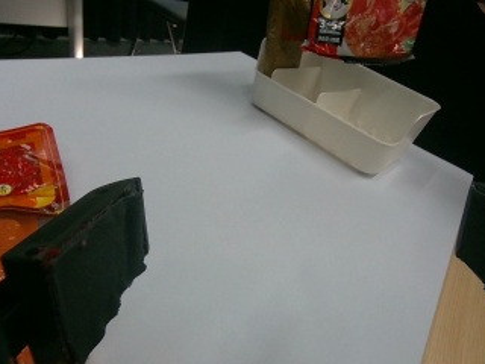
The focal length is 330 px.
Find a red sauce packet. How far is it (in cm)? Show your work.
Location: (364, 31)
Edge pixels: (308, 31), (417, 31)
Span in the image = 417 − 308 = 109 px
Real span ≈ 12.9 cm
Distance = focal length × real span / span in the image = 330 × 12.9 / 109 = 39.1 cm
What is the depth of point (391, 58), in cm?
38.9
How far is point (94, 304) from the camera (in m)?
0.067
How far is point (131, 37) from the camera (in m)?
2.340
